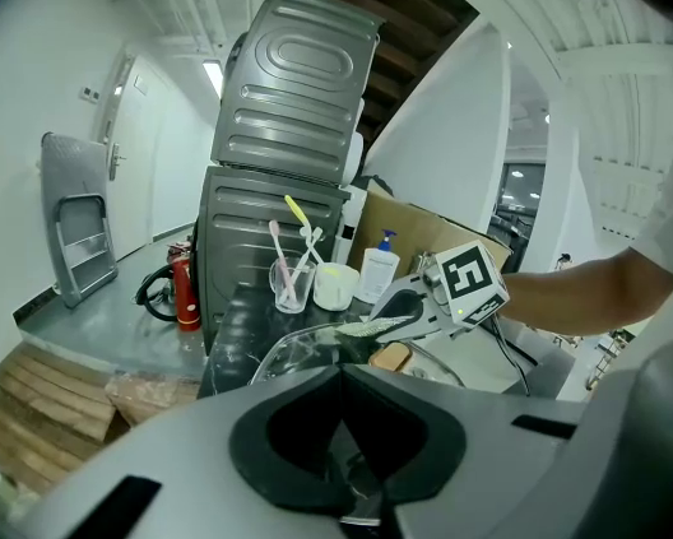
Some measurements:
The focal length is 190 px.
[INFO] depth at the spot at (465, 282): 20.1 cm
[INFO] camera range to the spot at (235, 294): 39.2 cm
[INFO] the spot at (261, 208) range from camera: 63.8 cm
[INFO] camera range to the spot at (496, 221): 108.8 cm
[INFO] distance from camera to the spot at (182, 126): 190.5 cm
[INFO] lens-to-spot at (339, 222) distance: 78.5 cm
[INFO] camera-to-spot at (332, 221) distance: 73.7 cm
